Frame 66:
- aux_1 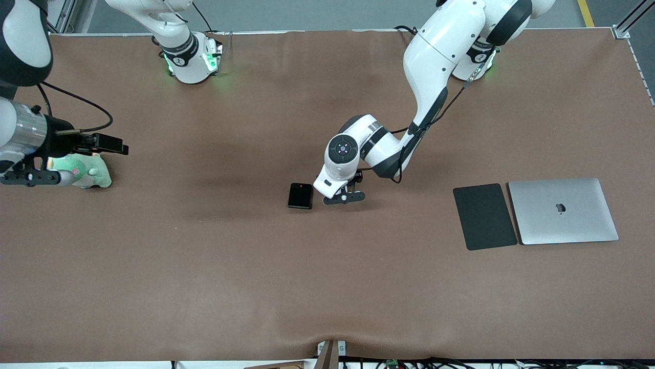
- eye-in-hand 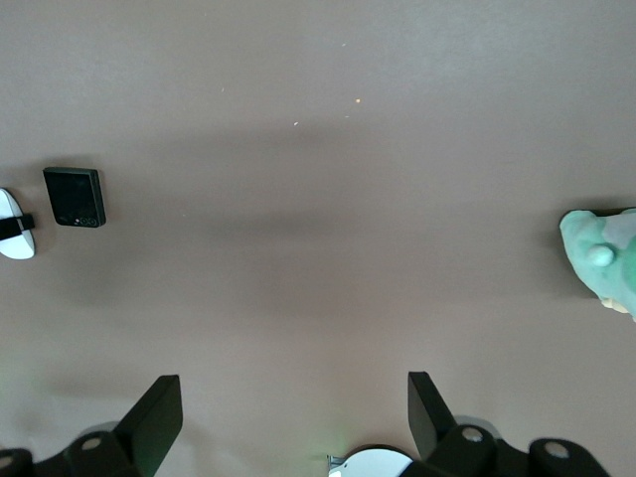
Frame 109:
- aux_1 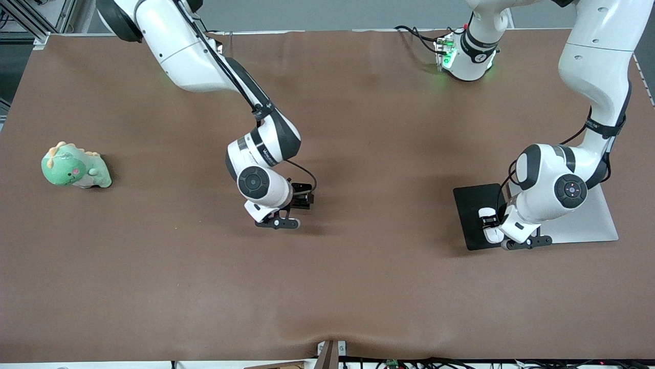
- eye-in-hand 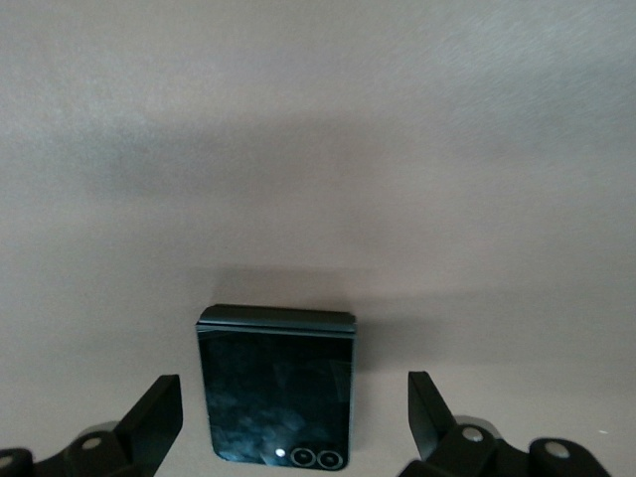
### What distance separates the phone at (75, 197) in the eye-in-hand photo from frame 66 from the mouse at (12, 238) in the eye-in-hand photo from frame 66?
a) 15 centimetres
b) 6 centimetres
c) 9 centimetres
a) 15 centimetres

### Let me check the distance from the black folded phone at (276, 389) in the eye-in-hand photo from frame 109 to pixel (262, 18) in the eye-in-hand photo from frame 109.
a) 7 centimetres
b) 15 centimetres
b) 15 centimetres

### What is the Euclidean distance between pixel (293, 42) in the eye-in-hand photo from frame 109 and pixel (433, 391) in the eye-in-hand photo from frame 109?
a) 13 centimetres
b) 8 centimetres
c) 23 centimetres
a) 13 centimetres

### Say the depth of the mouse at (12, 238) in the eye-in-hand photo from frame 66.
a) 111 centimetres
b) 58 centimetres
b) 58 centimetres

